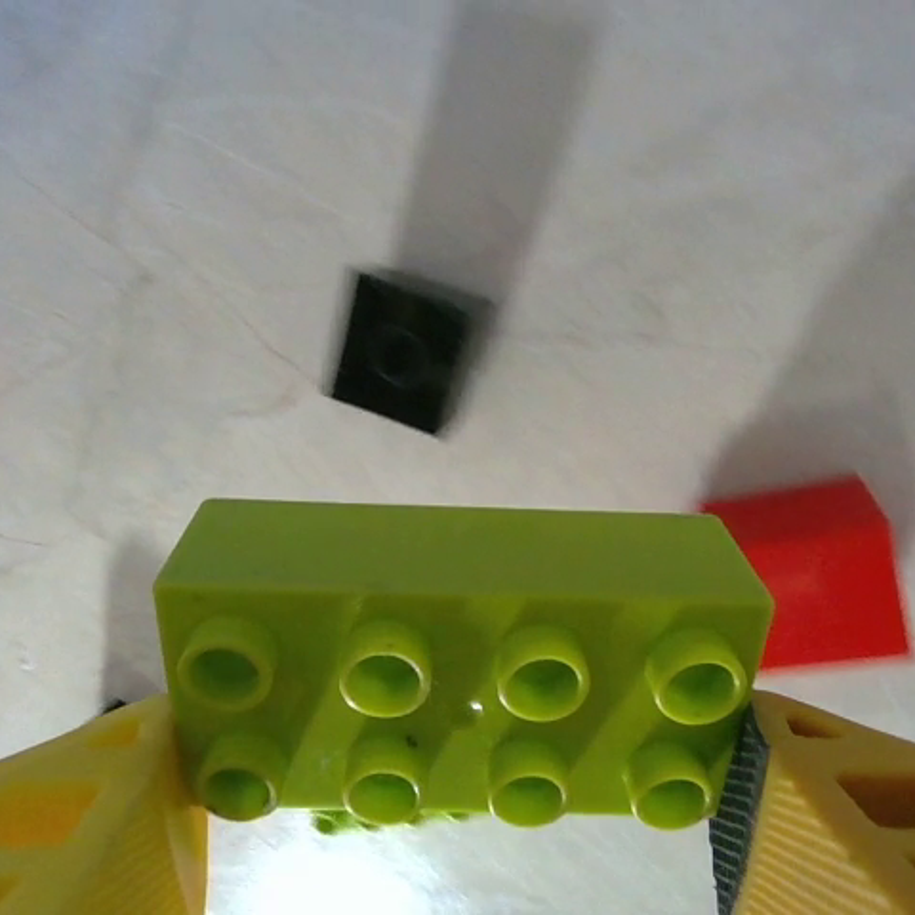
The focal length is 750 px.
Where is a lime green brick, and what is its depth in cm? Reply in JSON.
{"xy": [378, 662], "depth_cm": 8.2}
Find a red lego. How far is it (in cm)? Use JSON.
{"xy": [814, 542], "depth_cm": 15.5}
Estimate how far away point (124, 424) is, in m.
0.233
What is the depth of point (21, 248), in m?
0.223
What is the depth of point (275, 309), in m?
0.206
